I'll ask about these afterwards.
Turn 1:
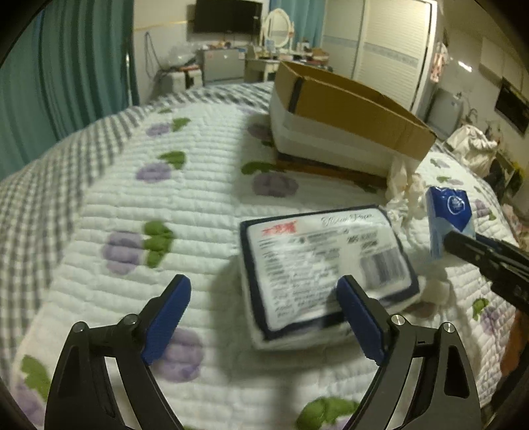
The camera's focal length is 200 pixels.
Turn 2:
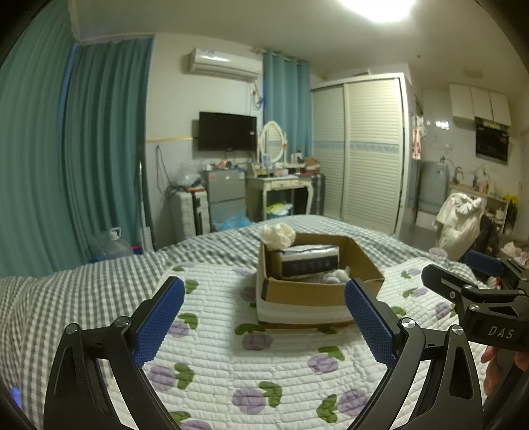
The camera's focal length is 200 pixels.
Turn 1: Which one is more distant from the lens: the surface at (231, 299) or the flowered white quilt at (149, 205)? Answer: The flowered white quilt at (149, 205).
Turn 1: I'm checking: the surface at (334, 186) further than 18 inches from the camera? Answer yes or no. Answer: No.
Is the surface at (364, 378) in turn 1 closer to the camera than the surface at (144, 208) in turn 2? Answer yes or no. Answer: Yes.
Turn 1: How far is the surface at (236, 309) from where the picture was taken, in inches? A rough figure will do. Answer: 6 inches.
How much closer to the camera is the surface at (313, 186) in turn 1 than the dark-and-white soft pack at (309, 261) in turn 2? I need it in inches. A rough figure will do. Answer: 5 inches.
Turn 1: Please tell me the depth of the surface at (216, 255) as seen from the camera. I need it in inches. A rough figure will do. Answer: 6 inches.
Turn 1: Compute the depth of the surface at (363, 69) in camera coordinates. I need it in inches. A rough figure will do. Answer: 66 inches.
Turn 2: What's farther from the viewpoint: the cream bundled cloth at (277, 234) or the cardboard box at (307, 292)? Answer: The cream bundled cloth.
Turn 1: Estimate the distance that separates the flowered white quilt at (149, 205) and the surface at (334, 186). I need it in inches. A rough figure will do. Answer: 8 inches.
